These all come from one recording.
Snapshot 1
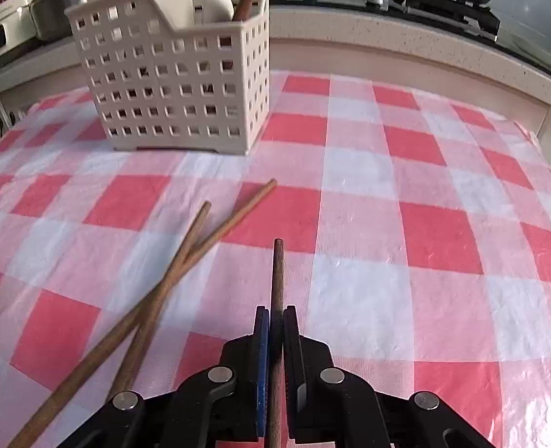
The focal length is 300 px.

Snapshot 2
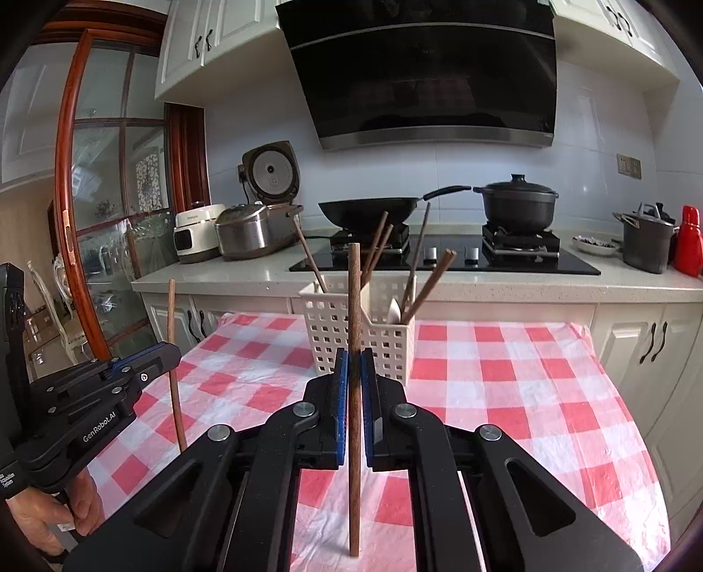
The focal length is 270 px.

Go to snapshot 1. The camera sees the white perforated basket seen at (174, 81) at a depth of 20 cm.
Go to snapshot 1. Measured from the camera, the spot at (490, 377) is 11 cm away.
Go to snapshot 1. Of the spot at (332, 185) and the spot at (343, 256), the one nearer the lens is the spot at (343, 256).
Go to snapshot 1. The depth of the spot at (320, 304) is 15 cm.
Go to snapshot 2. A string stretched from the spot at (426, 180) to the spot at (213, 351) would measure 94 cm.
